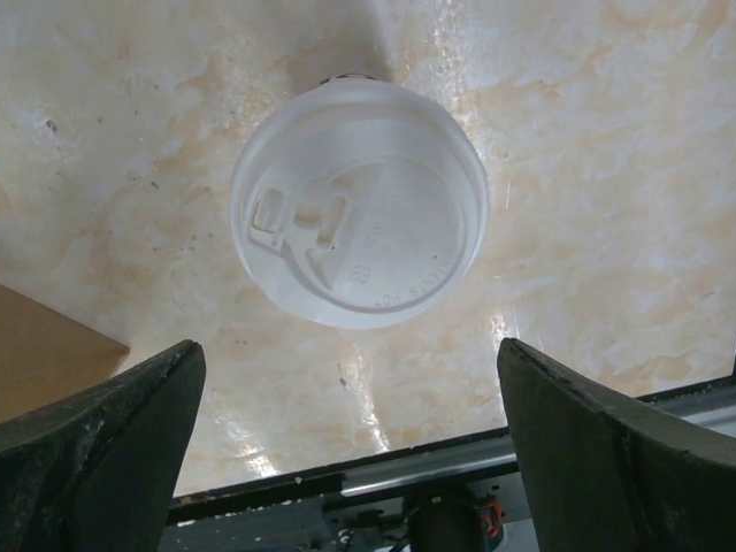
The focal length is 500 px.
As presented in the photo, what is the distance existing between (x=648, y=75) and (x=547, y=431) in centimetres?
22.9

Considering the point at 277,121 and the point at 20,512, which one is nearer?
the point at 20,512

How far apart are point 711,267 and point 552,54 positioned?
0.185 m

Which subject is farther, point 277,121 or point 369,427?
point 369,427

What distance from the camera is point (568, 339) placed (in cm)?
35.1

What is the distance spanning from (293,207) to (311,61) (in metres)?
0.123

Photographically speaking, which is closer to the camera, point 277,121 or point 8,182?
point 277,121

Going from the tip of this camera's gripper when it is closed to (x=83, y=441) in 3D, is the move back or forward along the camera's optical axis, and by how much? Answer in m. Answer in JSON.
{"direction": "back", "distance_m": 0.067}

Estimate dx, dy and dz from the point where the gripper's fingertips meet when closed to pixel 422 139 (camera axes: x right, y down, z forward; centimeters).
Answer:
(2.2, -6.3, 0.1)

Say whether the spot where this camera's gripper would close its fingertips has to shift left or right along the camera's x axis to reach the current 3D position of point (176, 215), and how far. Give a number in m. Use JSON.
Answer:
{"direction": "left", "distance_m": 0.105}

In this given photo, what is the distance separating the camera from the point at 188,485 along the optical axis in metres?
0.413

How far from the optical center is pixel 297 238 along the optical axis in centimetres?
16.4

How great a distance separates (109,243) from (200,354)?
186 mm

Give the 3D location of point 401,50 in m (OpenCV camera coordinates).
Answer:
(0.017, -0.112, 0.246)

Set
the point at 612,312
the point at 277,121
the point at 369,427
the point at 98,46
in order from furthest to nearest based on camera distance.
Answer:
1. the point at 369,427
2. the point at 612,312
3. the point at 98,46
4. the point at 277,121

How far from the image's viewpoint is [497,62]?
251 millimetres

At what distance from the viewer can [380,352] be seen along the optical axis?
0.347 meters

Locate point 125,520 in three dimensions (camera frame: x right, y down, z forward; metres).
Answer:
(-0.048, 0.049, 0.097)

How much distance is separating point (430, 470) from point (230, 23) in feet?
1.155

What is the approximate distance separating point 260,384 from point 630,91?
29.5cm

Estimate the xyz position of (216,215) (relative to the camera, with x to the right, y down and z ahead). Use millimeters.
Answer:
(-88, -35, 286)

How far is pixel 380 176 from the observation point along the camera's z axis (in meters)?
0.154

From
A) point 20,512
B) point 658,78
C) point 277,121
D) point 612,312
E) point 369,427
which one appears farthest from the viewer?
point 369,427

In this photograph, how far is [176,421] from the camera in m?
0.124

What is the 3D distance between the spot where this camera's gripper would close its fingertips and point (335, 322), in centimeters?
3.5

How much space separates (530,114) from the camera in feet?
0.872

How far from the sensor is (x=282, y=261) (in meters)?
0.167
